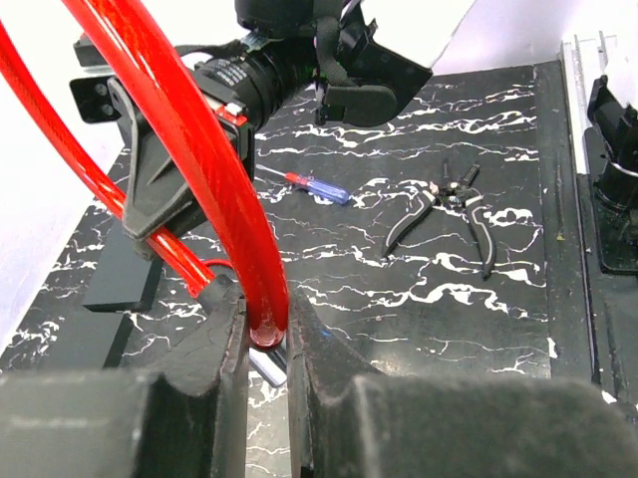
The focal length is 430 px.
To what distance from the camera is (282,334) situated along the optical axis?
0.12m

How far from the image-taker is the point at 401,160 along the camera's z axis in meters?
0.61

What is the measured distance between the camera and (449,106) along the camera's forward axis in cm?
64.8

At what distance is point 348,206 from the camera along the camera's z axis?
58.8 cm

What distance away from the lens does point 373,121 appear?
0.33m

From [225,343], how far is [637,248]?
496mm

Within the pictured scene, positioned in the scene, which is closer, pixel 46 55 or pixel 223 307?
pixel 223 307

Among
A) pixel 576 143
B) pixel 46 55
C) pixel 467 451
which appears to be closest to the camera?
pixel 467 451

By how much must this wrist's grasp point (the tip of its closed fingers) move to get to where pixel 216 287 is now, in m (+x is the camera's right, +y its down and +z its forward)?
(-0.034, 0.005, 0.065)

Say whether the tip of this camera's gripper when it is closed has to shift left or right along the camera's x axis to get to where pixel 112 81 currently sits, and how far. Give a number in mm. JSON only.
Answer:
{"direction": "left", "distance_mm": 126}

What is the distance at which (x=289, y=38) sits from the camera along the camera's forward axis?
294 mm

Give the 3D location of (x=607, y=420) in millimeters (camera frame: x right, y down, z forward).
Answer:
(21, 13, 34)

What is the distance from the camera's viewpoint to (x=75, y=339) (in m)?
0.54

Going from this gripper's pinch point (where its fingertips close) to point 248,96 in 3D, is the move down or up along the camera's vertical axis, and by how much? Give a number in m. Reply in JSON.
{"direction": "up", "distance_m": 0.113}

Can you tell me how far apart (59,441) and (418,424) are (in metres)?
0.03

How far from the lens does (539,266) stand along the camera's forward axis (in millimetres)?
477

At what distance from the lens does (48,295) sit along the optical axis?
63.5 cm

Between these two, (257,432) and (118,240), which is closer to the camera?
(257,432)

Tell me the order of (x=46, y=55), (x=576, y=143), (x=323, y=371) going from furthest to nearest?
(x=46, y=55), (x=576, y=143), (x=323, y=371)

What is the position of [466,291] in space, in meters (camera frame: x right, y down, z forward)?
(0.156, 0.056, 0.480)

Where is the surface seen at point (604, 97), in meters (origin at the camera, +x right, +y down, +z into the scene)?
(0.250, -0.125, 0.404)

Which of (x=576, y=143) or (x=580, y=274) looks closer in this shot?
(x=580, y=274)

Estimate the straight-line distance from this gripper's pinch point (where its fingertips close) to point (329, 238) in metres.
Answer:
0.42

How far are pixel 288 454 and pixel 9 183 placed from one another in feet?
1.83

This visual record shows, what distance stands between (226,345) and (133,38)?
6.2 cm

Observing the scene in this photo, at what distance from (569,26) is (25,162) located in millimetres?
832

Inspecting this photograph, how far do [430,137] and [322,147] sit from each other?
0.16m
